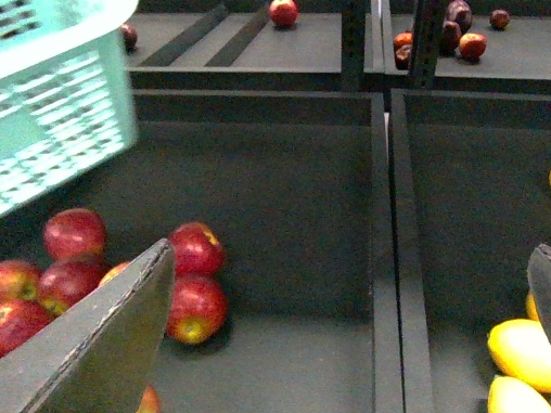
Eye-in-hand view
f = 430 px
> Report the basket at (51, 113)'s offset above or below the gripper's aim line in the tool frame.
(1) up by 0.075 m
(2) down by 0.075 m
2
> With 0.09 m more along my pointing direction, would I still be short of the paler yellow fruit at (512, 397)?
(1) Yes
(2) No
1
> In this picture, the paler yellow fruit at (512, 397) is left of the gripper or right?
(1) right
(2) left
1
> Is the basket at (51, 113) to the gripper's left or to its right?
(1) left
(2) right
1
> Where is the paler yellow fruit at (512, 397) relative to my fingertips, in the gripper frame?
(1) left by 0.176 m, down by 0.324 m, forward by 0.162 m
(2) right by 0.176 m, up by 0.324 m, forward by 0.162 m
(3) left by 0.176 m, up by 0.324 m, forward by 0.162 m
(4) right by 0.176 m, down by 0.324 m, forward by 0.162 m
4
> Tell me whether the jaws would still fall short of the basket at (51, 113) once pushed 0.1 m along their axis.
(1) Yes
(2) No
1
